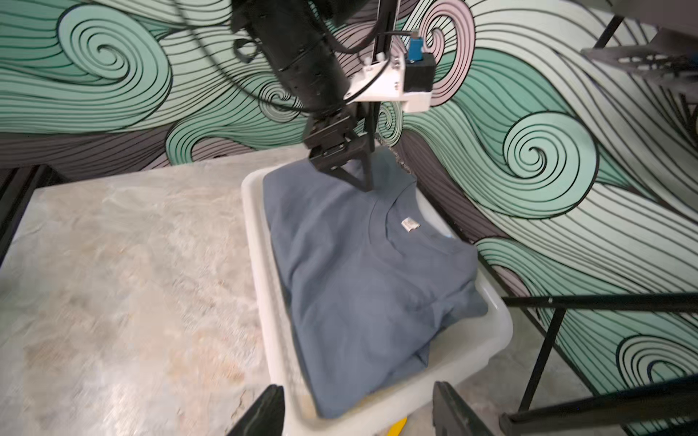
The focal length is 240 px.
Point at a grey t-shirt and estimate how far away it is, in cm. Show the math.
Location: (379, 283)
Edge pixels: (286, 296), (476, 251)
Size in pixels = √((476 − 286)² + (296 − 251)²) = 195 px
Actual size ≈ 24.8 cm
Depth = focal length × actual size ÷ size in pixels = 240 × 24.8 ÷ 195 = 30.5 cm
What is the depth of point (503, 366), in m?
0.36
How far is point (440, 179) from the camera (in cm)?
56.5
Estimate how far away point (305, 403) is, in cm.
23.4
